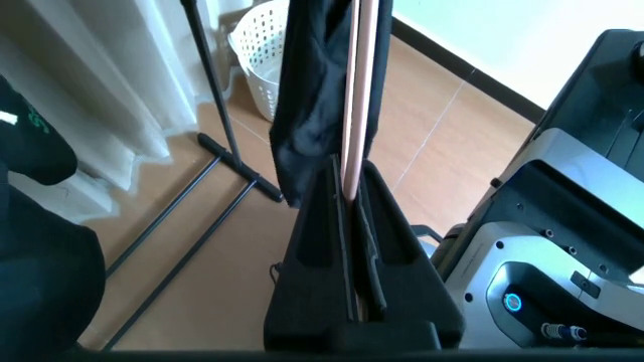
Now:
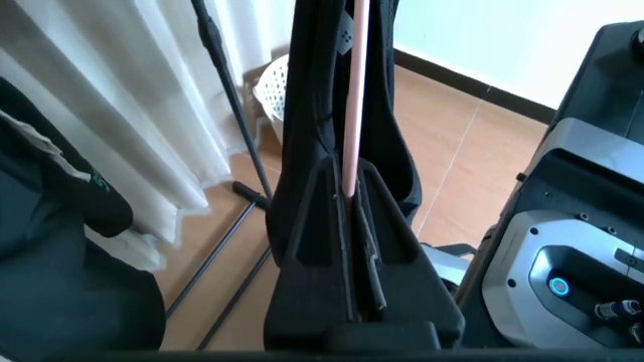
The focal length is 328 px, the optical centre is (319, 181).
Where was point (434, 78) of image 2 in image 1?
[421, 51]
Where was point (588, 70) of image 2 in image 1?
[583, 77]
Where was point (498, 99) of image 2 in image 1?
[480, 82]
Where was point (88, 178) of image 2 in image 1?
[13, 120]
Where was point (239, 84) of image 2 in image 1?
[214, 28]
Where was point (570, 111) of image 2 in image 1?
[557, 120]
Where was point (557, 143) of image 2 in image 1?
[539, 154]
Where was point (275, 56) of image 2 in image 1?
[257, 2]
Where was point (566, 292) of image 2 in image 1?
[518, 308]
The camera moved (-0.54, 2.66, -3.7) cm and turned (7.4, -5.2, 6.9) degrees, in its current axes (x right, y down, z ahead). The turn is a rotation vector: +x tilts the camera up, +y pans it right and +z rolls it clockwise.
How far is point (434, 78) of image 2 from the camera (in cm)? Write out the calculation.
Same point in image 1: (421, 51)
Lens distortion: small
Without the rotation = (421, 51) rotated by (-7.4, 5.2, -6.9) degrees = (435, 82)
Disparity in y = 82 - 78 = 4 px, too small to triangulate
Depth by eye ≈ 156.9 cm
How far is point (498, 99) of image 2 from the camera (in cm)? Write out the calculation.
Same point in image 1: (480, 82)
Lens distortion: small
Without the rotation = (480, 82) rotated by (-7.4, 5.2, -6.9) degrees = (501, 103)
Disparity in y = 103 - 99 = 4 px, too small to triangulate
Depth by eye ≈ 145.2 cm
